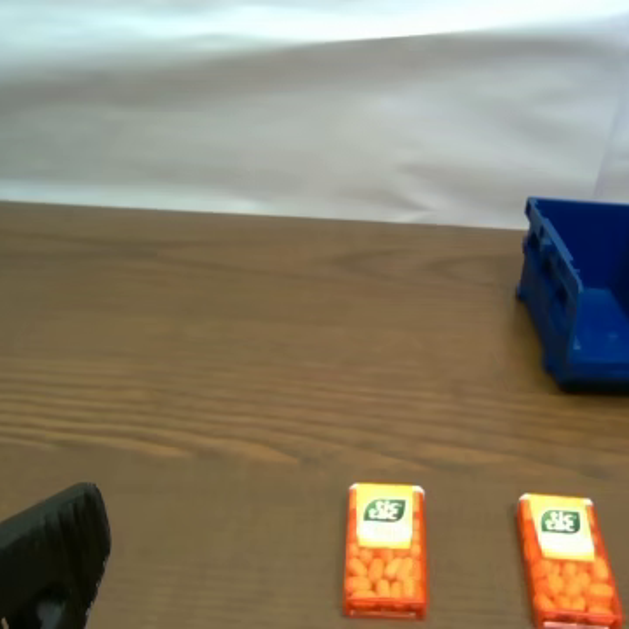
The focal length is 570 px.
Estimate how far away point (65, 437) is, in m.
0.33
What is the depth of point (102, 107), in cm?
56.6
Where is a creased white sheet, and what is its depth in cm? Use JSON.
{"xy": [378, 110], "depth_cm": 54.8}
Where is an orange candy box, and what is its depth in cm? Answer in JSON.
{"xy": [573, 591], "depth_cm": 25.5}
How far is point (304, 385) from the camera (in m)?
0.38
